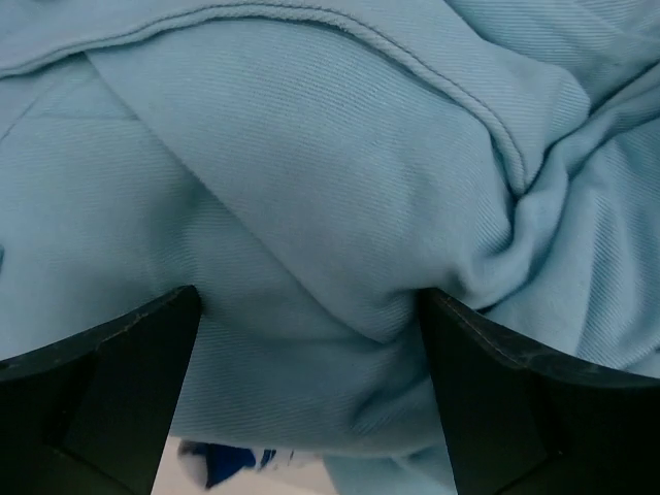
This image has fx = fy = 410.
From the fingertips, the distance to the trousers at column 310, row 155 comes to 5 centimetres.
